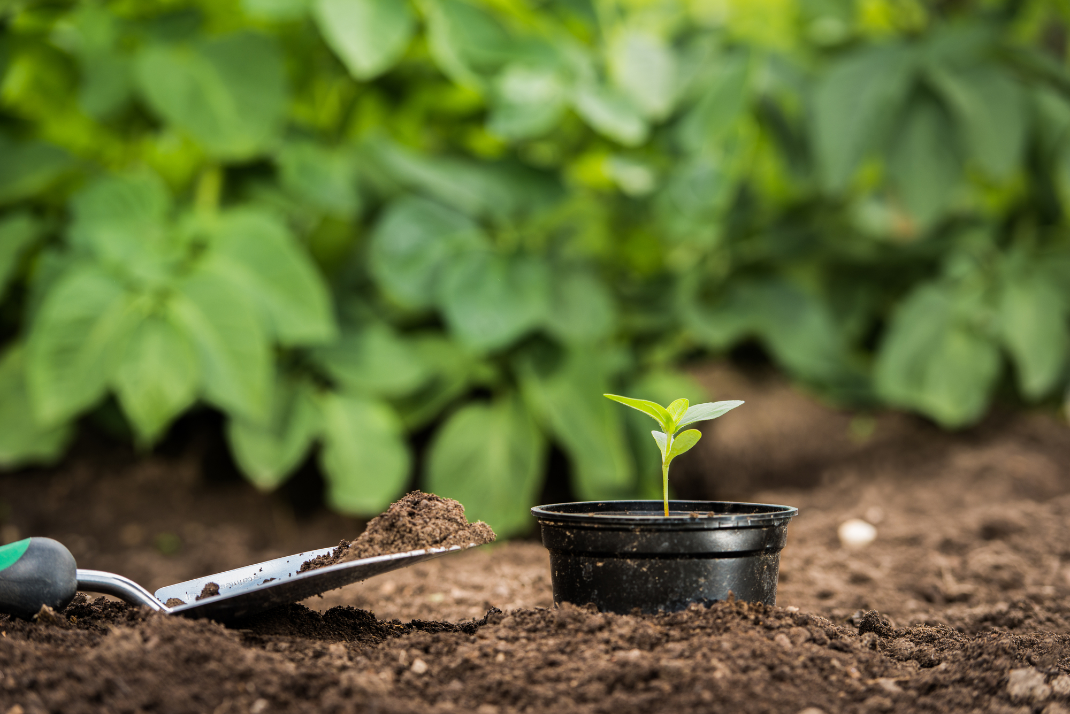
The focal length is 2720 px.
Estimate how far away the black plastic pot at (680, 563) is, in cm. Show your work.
Opposite edges: (531, 512), (796, 512)
Real size ~ 10.9 cm
Size in pixels = 796 - 531 = 265 px
Distance = focal length * real size / size in pixels = 2720 * 10.9 / 265 = 111.9 cm
